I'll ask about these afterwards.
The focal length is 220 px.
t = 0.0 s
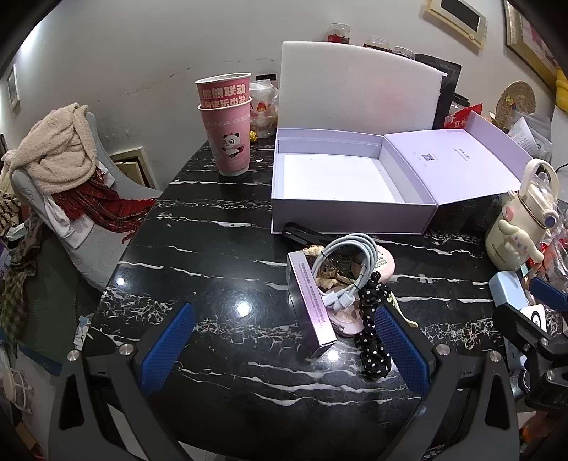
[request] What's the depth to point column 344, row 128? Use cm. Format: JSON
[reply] {"value_cm": 40.2}
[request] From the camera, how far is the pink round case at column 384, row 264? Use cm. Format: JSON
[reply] {"value_cm": 22.0}
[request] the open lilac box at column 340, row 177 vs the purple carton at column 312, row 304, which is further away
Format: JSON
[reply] {"value": "open lilac box"}
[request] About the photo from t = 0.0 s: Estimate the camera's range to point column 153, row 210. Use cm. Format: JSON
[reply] {"value_cm": 31.6}
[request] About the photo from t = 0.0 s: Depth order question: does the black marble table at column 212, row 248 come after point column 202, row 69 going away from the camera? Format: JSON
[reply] {"value": false}
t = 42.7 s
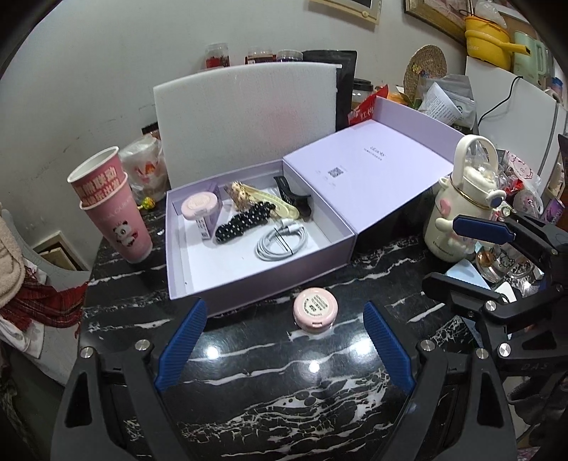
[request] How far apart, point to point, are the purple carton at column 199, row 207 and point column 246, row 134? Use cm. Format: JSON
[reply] {"value_cm": 17.3}
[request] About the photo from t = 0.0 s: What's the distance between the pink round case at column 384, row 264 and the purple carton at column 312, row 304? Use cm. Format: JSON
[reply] {"value_cm": 10.7}
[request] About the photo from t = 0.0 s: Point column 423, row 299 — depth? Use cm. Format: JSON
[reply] {"value_cm": 21.2}
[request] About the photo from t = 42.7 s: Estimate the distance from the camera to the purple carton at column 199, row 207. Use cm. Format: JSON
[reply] {"value_cm": 28.1}
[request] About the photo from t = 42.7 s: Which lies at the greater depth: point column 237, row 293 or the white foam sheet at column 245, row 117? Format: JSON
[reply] {"value": "white foam sheet at column 245, row 117"}
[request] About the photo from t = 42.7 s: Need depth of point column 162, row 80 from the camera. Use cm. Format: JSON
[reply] {"value_cm": 37.9}
